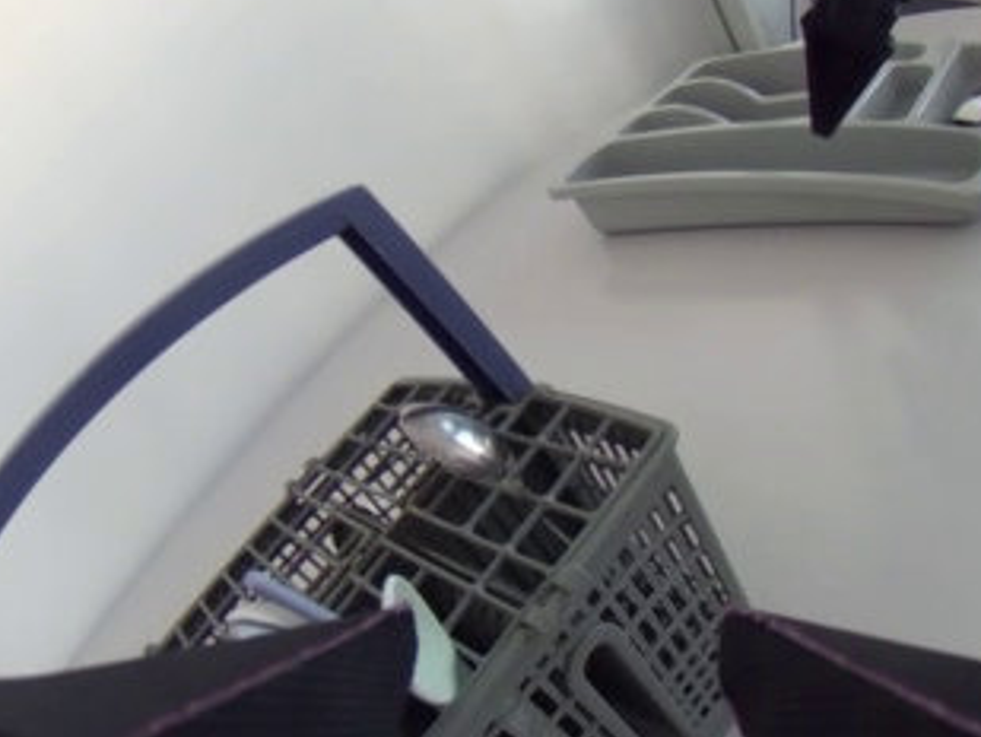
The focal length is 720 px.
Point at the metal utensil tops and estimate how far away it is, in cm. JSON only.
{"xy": [446, 430], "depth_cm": 20.4}
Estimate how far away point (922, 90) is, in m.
0.49
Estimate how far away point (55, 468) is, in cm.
53.1
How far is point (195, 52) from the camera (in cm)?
57.4
